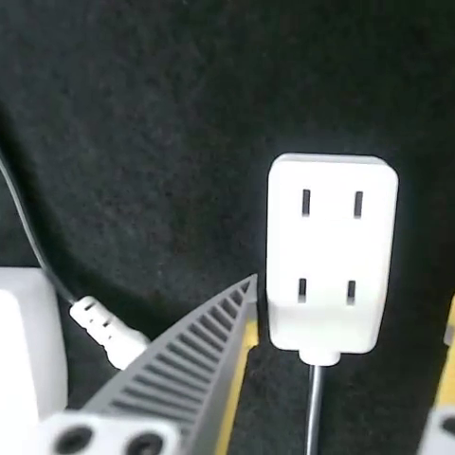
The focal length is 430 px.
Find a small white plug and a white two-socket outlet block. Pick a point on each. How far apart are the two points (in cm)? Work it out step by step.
Small white plug: at (125, 343), depth ~ 12.1 cm
White two-socket outlet block: at (331, 203), depth ~ 10.4 cm
Gap in the image plane ~ 6.8 cm
Depth gap = 12.1 - 10.4 = 1.7 cm
Straight-line distance = sqrt(gap in the image plane**2 + depth gap**2) = sqrt(6.8**2 + 1.7**2) = 7.0 cm
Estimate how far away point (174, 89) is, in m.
0.12
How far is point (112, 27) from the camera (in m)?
0.12
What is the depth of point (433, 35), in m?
0.11
